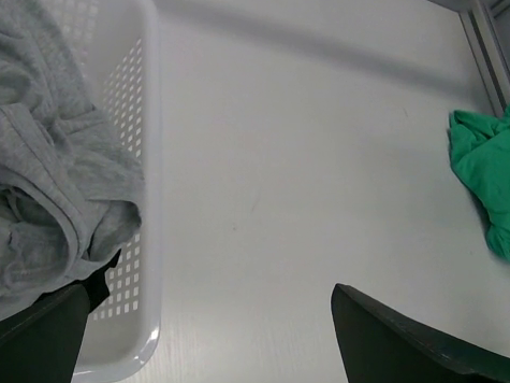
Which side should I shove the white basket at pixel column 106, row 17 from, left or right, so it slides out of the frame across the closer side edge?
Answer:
Right
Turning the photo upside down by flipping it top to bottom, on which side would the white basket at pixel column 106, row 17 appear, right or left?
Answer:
Left
